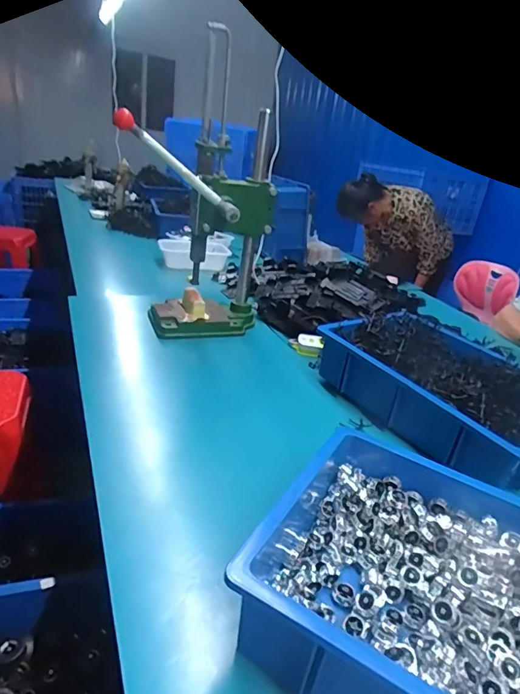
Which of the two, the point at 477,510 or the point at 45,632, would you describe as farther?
the point at 45,632

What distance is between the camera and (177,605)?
0.51 m

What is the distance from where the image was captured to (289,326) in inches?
45.47

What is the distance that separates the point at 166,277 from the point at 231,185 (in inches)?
28.72

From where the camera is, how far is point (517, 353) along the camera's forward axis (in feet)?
3.93

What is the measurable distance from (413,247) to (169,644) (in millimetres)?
2436

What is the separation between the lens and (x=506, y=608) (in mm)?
482

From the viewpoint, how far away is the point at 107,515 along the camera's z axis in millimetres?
596

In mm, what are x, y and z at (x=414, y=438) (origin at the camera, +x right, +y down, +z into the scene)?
(277, 164, 824)

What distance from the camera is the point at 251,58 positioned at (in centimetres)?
109.6

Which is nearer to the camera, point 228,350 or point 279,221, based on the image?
point 228,350

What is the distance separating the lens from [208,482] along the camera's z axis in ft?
3.27

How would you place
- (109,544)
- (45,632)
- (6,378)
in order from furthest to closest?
(6,378)
(45,632)
(109,544)

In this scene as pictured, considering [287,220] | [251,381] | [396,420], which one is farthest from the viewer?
[287,220]

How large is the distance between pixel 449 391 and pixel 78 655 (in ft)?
2.30

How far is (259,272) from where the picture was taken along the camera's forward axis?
1504mm

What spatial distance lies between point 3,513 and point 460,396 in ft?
3.75

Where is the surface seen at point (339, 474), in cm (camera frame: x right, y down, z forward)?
(10.9, 17.3, 62.5)

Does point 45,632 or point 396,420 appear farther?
point 396,420

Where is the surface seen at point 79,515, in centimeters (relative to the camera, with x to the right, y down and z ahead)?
(-44.7, 41.8, 114.0)

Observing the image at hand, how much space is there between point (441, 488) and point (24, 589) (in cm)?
60.5

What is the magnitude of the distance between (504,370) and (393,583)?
19.58 inches

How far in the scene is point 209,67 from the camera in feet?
3.35
